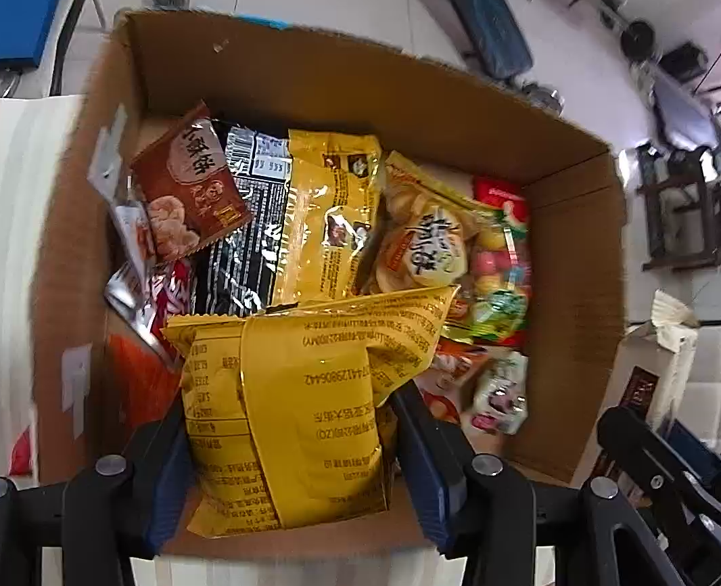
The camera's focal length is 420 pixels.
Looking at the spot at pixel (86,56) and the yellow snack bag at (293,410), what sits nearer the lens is the yellow snack bag at (293,410).
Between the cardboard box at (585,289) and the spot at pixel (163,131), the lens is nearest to the spot at pixel (163,131).
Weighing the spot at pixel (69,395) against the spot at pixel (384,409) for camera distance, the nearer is the spot at pixel (384,409).
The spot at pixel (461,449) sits 0.08 m from the camera.
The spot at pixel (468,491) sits 0.07 m from the camera.
